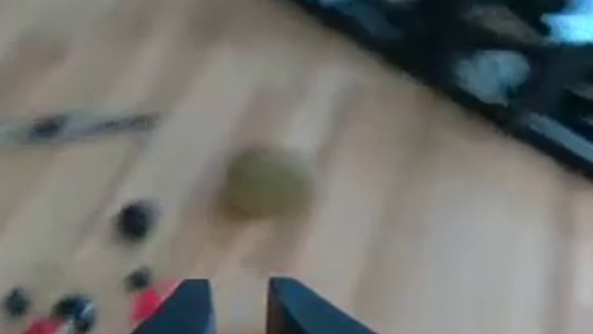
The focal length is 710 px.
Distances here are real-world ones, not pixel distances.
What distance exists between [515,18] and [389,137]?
0.17 metres

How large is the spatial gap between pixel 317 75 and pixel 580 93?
22.0 centimetres

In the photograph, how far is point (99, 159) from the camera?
0.49 m

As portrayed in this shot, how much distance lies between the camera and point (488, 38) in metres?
0.49

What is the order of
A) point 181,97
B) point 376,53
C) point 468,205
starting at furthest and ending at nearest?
point 376,53 → point 468,205 → point 181,97

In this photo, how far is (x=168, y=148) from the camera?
1.705ft

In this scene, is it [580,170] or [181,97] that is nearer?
[181,97]

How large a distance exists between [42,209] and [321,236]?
0.20 metres

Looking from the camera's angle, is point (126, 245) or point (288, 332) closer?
point (288, 332)

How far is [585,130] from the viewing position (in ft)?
2.40

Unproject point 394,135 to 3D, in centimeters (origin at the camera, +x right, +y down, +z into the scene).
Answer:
(8.0, -2.7, 63.3)

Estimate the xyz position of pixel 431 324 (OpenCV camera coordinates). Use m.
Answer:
(0.094, 0.113, 0.529)

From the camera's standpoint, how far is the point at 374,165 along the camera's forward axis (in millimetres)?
600

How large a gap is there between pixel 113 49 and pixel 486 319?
1.146ft

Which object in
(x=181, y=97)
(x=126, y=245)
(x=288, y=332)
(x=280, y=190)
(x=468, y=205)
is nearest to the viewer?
(x=288, y=332)

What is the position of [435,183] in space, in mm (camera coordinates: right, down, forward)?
(112, 14, 618)

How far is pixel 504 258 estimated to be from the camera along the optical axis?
1.970ft

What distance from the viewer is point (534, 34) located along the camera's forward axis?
0.48 m

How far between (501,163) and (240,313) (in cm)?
31.4

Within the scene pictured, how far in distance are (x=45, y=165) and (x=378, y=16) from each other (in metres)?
0.36

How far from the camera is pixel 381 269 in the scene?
0.54 metres

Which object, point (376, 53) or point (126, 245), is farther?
point (376, 53)

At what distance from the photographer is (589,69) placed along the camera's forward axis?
0.47 metres
